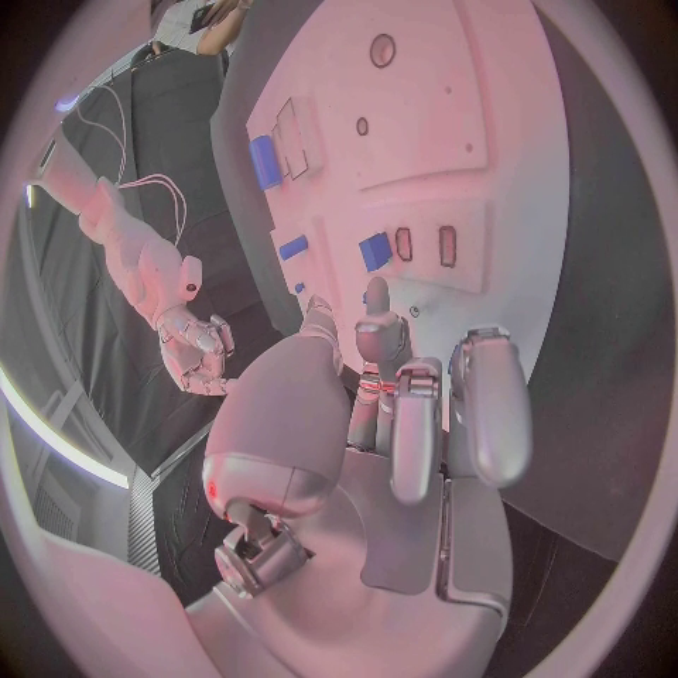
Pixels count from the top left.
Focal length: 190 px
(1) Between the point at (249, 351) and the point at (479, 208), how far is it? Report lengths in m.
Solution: 1.374
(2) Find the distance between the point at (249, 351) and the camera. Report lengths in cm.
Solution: 124.7
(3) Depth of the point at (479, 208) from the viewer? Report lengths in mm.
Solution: 88
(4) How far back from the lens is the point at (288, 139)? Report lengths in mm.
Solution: 164
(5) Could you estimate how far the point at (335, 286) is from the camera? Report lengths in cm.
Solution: 26.5
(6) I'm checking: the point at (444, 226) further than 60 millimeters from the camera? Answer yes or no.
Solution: yes
